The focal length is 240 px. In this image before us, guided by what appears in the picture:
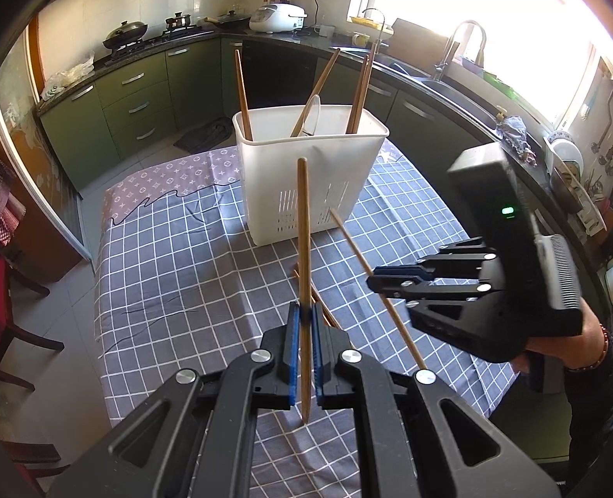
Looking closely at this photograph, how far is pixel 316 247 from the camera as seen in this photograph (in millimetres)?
315

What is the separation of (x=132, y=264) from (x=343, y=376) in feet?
1.019

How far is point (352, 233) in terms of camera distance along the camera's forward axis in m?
0.337

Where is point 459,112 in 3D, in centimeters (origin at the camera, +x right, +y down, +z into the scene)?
(50.5, -45.0, 57.2)

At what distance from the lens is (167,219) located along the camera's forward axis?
1.003ft

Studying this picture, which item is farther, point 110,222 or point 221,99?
point 221,99

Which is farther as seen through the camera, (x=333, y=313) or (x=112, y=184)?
(x=112, y=184)

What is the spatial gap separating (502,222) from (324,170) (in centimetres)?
17.2

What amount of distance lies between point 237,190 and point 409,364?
0.342 metres

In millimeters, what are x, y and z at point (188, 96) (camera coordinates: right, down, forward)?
(-827, -1079, 1274)

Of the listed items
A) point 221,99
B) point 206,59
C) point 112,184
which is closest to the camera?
point 206,59

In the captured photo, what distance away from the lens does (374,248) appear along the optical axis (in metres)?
0.328

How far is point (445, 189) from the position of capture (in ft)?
2.558

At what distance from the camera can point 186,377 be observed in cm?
6.3

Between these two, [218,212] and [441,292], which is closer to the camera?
[441,292]

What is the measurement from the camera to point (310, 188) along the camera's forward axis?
0.781 ft

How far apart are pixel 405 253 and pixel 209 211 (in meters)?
0.293

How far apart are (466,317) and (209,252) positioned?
0.282 metres

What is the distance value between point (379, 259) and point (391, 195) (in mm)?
139

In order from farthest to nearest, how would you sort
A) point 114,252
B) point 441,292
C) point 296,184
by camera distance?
point 114,252 > point 296,184 > point 441,292

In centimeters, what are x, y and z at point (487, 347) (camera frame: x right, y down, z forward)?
(9.6, 5.2, 9.1)

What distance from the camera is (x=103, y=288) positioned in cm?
23.4

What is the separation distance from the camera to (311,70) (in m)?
0.870
